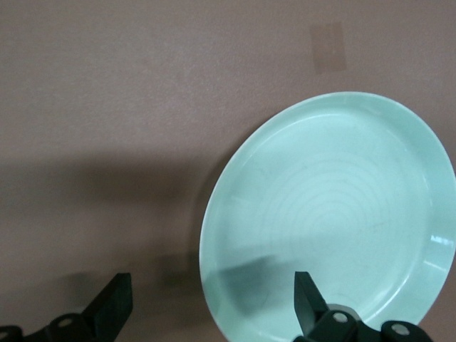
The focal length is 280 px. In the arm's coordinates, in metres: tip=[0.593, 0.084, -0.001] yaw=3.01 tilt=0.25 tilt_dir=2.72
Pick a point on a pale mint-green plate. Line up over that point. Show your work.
Pale mint-green plate: pixel (338, 192)
Spot straight below the gripper: (212, 278)
Offset right in the image ≈ 0.088 m
Offset up in the image ≈ 0.045 m
Image right, in the arm's axes = (cos(yaw), sin(yaw)) = (cos(3.01), sin(3.01)) = (-0.991, 0.131)
Image up, in the arm's axes = (-sin(yaw), cos(yaw)) = (-0.131, -0.991)
Move = offset right × image right + offset up × image up = 0.088 × (-0.991, 0.131) + 0.045 × (-0.131, -0.991) = (-0.093, -0.033) m
Goal = tip + move = (0.593, 0.084) + (-0.093, -0.033) = (0.500, 0.051) m
Distance to move = √((-0.093)² + (-0.033)²) = 0.099 m
Already lined up (within 0.02 m)? 0.099 ≥ 0.02, so no
